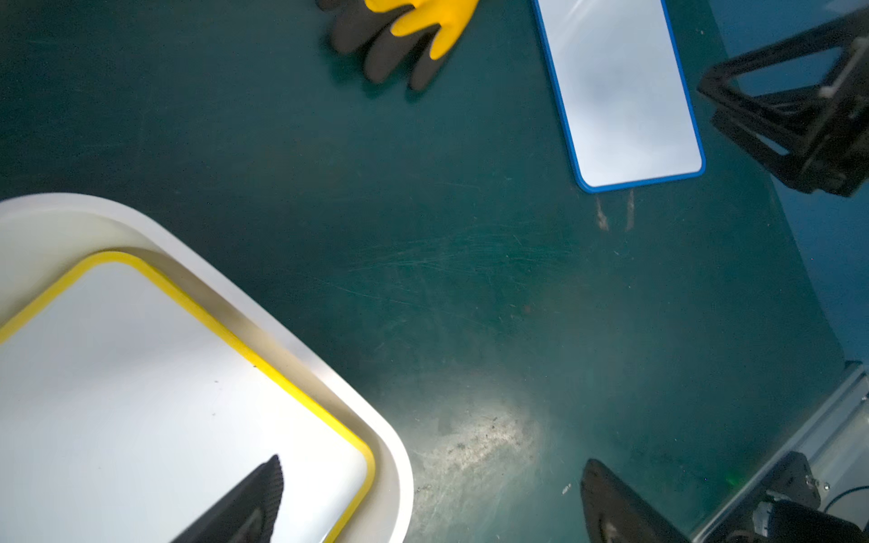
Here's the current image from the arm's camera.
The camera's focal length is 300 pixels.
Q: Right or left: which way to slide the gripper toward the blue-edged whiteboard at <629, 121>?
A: right
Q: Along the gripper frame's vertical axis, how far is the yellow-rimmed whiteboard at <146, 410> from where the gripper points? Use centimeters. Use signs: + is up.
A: -6.6
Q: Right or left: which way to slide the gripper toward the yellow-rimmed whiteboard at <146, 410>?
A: left
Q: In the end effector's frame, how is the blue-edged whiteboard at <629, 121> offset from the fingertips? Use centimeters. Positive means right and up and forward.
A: [23.2, 8.7, 33.3]
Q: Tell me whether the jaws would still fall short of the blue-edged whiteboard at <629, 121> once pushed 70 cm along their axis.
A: no
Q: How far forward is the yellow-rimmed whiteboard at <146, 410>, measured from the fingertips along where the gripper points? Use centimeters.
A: 7.7
